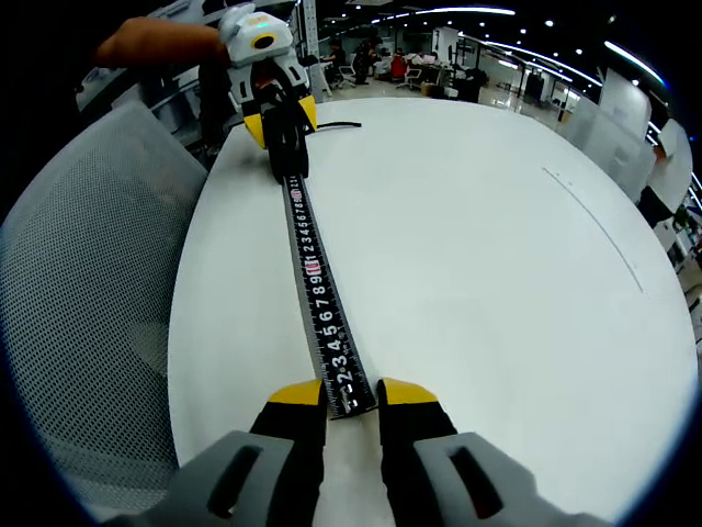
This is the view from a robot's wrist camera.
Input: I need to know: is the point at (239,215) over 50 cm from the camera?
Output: No
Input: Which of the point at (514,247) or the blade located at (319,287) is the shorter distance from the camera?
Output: The blade located at (319,287)
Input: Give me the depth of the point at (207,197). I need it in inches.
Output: 10.0 in
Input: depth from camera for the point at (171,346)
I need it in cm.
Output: 13.7 cm
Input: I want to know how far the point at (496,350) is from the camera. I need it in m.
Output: 0.133 m
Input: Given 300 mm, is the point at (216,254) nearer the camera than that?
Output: Yes
